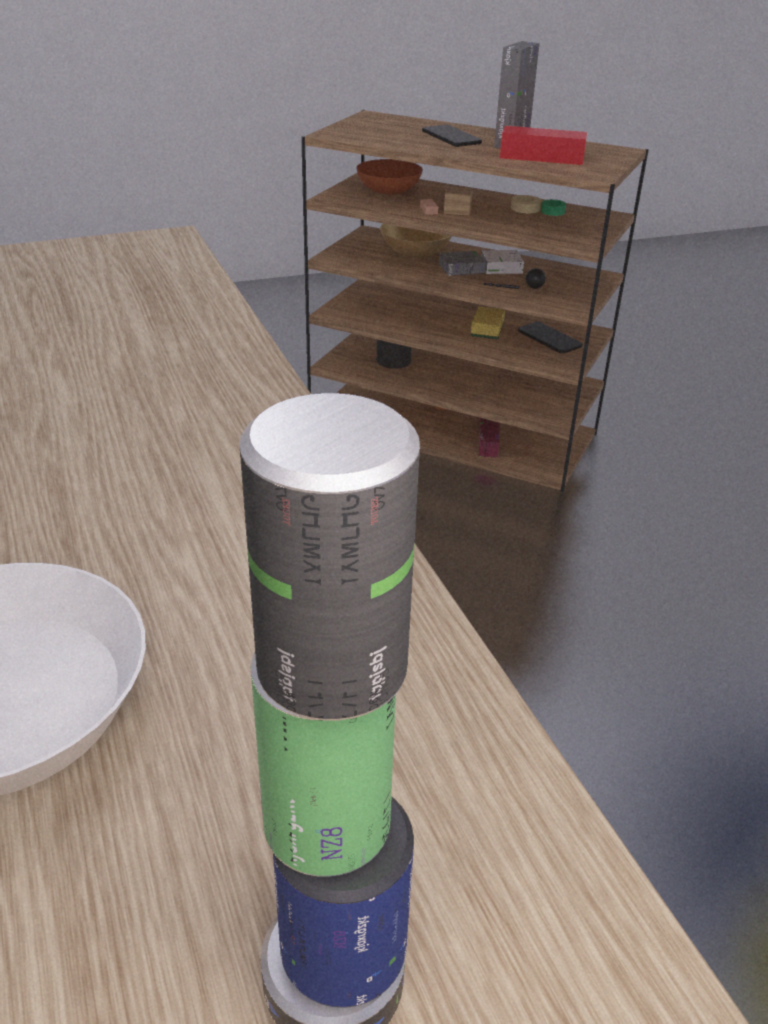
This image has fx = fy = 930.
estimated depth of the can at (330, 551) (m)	0.332
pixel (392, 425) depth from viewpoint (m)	0.346
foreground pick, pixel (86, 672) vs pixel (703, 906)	pixel (86, 672)
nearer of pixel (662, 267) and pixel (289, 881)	pixel (289, 881)
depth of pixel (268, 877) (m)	0.625
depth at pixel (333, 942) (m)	0.480
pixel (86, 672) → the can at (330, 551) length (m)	0.505
